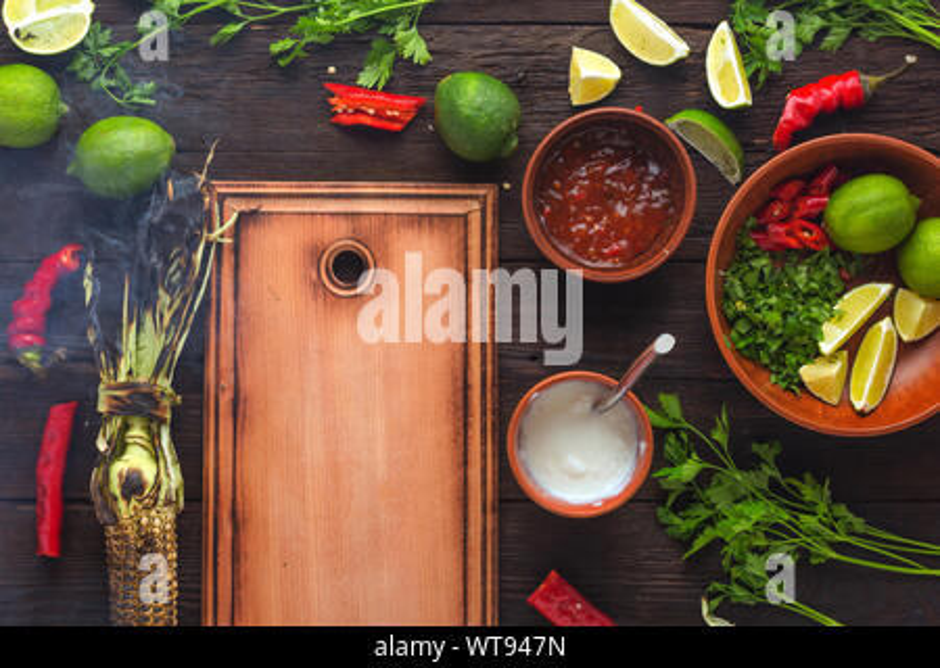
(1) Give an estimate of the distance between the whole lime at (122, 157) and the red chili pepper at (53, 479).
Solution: 19.6 cm
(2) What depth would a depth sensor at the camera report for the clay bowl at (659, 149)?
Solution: 63.1 cm
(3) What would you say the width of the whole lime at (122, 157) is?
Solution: 4.6 cm
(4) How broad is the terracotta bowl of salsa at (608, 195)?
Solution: 10.3 cm
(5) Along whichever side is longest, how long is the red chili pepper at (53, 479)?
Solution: 9.2 cm
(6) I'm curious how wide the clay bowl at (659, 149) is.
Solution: 10.1 cm
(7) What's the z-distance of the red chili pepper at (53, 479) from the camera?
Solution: 64.6 cm
